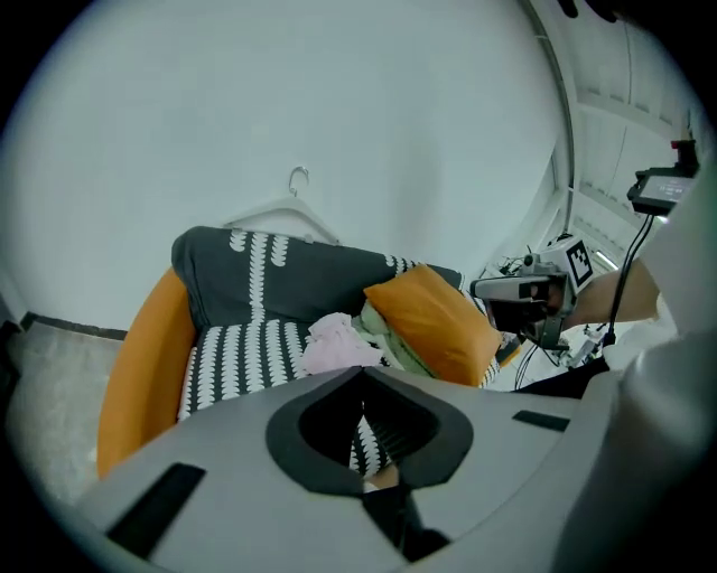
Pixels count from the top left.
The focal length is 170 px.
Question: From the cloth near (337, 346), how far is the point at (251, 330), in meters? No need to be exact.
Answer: Approx. 0.29 m

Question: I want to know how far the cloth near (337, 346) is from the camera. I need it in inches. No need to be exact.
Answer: Approx. 19 in

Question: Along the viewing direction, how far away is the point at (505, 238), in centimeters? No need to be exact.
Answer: Approx. 118 cm

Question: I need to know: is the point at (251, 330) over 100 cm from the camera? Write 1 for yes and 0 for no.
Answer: 0

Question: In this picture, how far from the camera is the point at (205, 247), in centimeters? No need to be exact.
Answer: Approx. 36 cm

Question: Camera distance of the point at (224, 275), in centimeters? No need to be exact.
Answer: Approx. 41 cm

